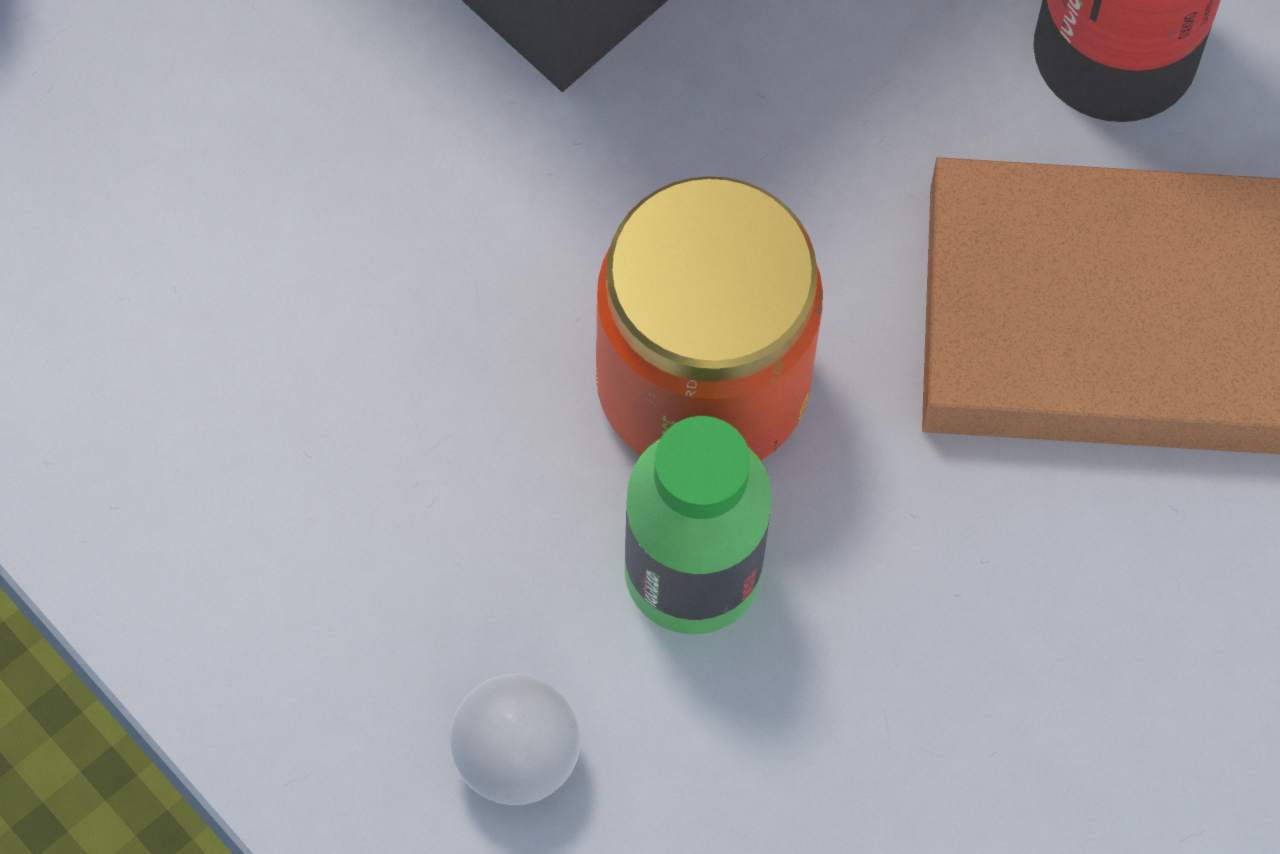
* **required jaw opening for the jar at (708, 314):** 0.07 m
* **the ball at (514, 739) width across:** 0.04 m
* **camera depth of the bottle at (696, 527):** 1.19 m
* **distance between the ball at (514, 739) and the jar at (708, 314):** 0.15 m
